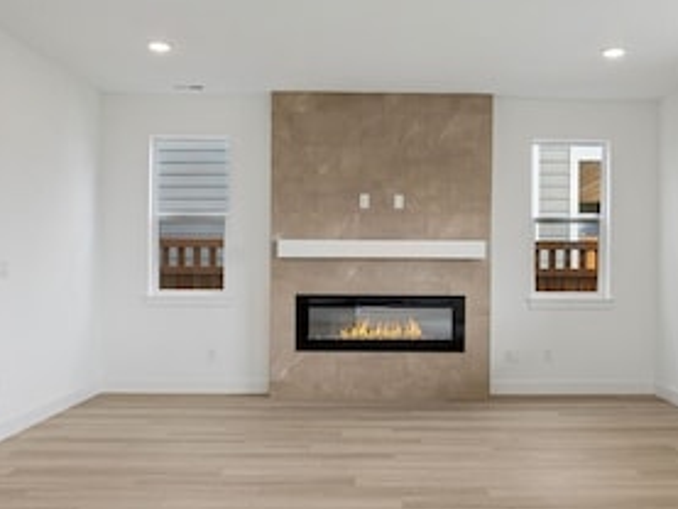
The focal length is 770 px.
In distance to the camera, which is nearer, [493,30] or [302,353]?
[493,30]

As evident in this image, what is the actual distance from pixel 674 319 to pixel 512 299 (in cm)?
134

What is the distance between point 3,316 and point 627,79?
4782 millimetres

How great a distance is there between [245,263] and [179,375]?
1.14m

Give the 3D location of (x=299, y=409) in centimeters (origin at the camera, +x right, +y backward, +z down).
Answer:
(-29, -599, 121)

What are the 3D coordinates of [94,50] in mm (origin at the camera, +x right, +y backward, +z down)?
(-1671, -5424, -1406)

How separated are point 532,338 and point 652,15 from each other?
10.3 ft

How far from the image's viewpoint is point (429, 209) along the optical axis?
21.4 feet

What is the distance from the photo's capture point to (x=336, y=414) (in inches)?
228

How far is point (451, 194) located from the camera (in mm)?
6514

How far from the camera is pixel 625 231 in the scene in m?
6.66

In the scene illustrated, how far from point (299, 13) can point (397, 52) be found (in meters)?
1.01

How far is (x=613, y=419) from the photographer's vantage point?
216 inches

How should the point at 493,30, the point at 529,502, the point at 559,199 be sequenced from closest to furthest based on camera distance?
the point at 529,502, the point at 493,30, the point at 559,199

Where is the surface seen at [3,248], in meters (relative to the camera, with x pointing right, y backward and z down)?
(-2.11, -5.00, -0.04)

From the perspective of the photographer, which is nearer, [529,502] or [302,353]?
[529,502]

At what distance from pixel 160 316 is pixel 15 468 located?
2.60 metres

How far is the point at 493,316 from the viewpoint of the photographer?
6632 millimetres

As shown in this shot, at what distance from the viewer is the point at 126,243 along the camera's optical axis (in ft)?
22.4

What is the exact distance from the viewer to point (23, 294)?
528 centimetres

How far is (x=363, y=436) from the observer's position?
505 centimetres

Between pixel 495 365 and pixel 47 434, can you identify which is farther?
pixel 495 365

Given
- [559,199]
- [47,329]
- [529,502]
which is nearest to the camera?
[529,502]
